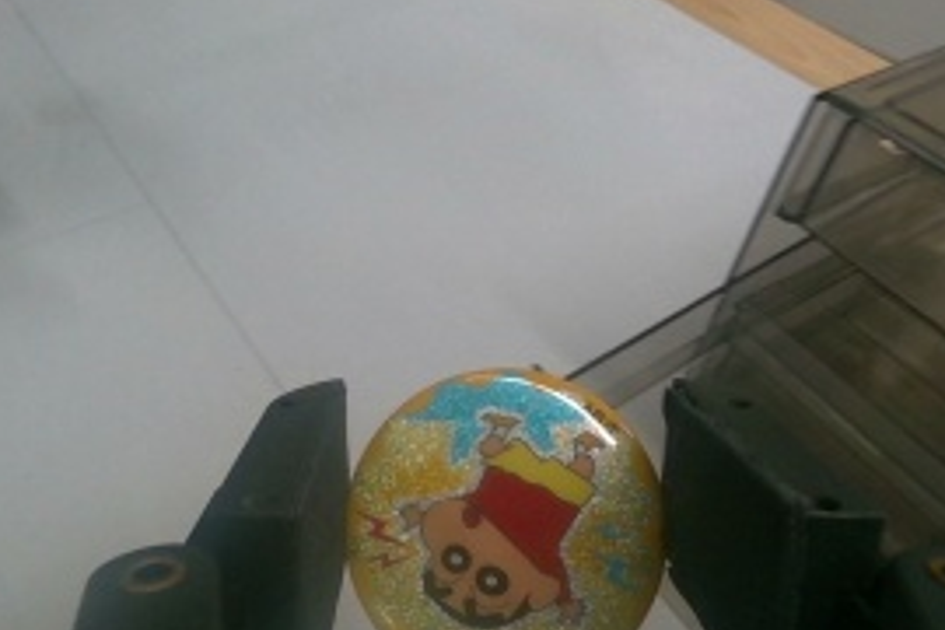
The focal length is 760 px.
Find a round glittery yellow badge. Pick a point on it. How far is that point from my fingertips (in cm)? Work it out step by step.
Where the fingertips would meet: at (500, 442), depth ≈ 11.2 cm
Round glittery yellow badge: at (505, 512), depth ≈ 8.6 cm
Forward = object depth − fingertip depth = 8.6 − 11.2 = -2.6 cm
Right of the fingertips ≈ -0.1 cm
Down from the fingertips ≈ 0.6 cm
Total distance = √(forward² + right² + down²) = √((-2.6)² + (-0.1)² + 0.6²) = 2.7 cm
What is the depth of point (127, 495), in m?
0.216
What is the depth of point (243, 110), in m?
0.334
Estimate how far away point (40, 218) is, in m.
0.286
